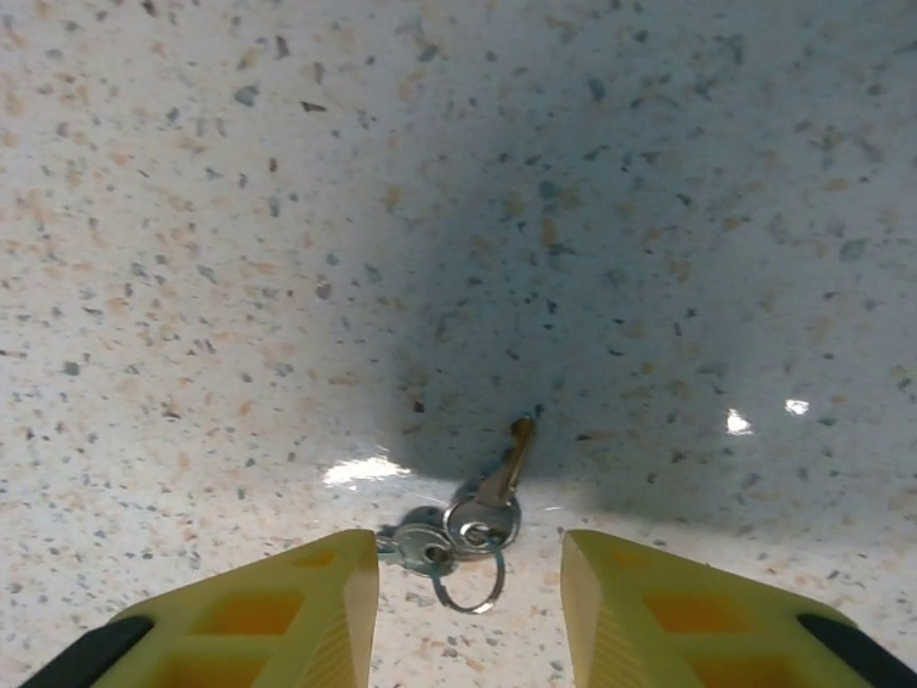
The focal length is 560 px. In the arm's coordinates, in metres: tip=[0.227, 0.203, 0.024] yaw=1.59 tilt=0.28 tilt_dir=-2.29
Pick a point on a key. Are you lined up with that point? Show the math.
Key: pixel (419, 548)
Where the gripper would land: (484, 511)
Gap right in the image ≈ -0.013 m
Gap up in the image ≈ -0.011 m
Image right, in the arm's axes = (cos(yaw), sin(yaw)) = (cos(1.59), sin(1.59)) = (-0.019, 1.000)
Image up, in the arm's axes = (-sin(yaw), cos(yaw)) = (-1.000, -0.019)
Move = gap right * image right + gap up * image up = -0.013 * (-0.019, 1.000) + (-0.011) * (-1.000, -0.019) = (0.011, -0.013) m
New position = tip + move = (0.227, 0.203) + (0.011, -0.013) = (0.238, 0.190) m
Length of the move = sqrt(0.011^2 + (-0.013)^2) = 0.017 m
Lined up (within 0.02 m)? 0.017 < 0.02, so yes
